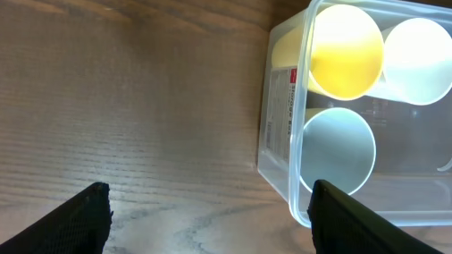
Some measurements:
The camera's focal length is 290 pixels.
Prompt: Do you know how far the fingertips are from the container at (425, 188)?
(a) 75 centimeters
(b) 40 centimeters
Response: (b) 40 centimeters

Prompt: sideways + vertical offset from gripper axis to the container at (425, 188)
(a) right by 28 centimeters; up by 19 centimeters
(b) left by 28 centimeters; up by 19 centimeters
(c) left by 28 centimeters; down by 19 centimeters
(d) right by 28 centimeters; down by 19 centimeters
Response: (d) right by 28 centimeters; down by 19 centimeters

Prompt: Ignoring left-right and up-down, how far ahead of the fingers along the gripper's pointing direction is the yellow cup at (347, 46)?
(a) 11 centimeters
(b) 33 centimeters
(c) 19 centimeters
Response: (c) 19 centimeters

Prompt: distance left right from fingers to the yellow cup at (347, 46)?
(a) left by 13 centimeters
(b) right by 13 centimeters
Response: (b) right by 13 centimeters

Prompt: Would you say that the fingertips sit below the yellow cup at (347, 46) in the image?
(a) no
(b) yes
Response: (b) yes

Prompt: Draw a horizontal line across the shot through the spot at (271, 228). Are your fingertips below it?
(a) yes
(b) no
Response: (b) no

